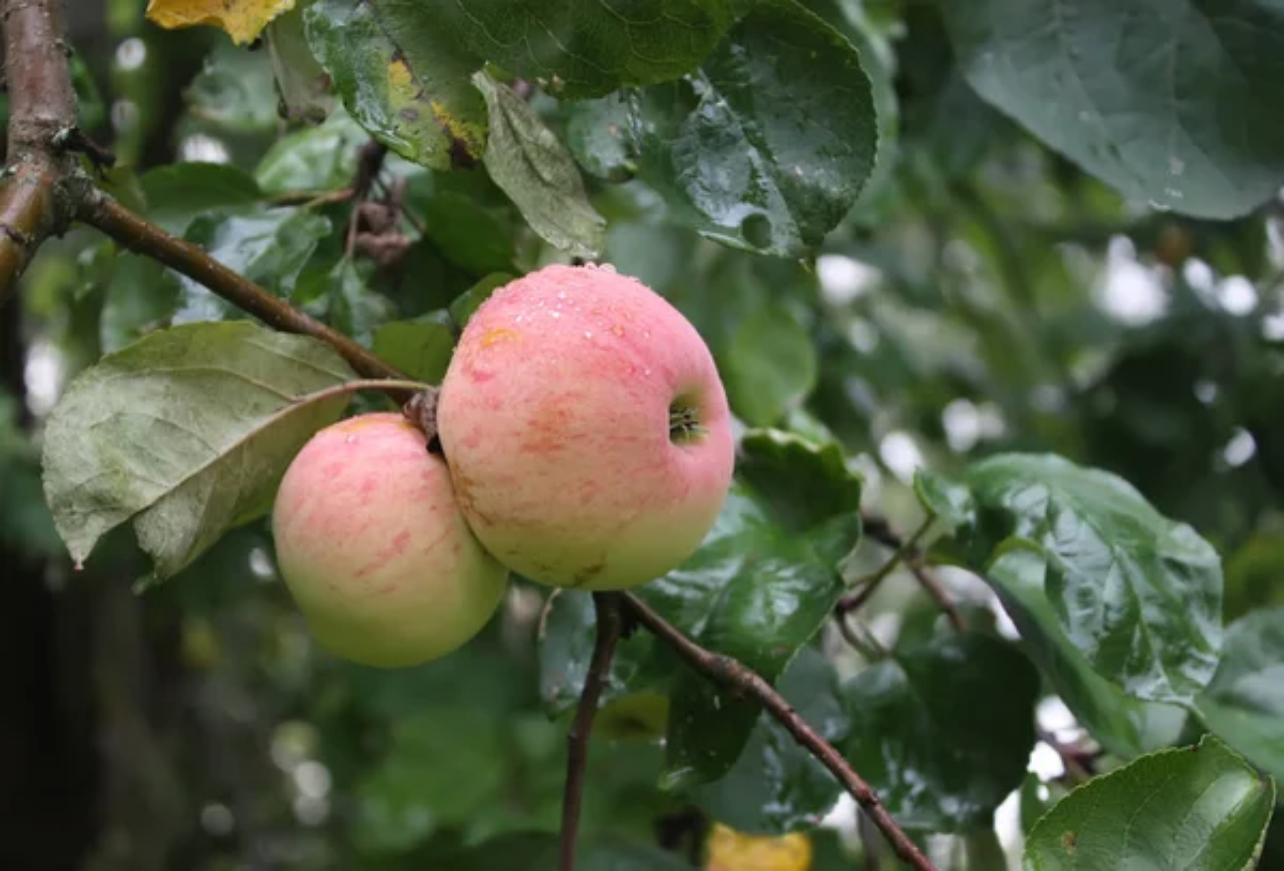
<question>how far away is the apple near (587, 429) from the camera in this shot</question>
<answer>Somewhere near 15.2 inches.</answer>
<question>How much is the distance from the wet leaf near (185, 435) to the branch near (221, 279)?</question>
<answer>Around 1.4 inches.</answer>
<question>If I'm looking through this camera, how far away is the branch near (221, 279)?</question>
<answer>I'd say 16.6 inches.</answer>
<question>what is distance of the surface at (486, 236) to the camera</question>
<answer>About 20.0 inches from the camera.</answer>
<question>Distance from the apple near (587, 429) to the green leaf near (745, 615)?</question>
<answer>Roughly 3.9 inches.</answer>
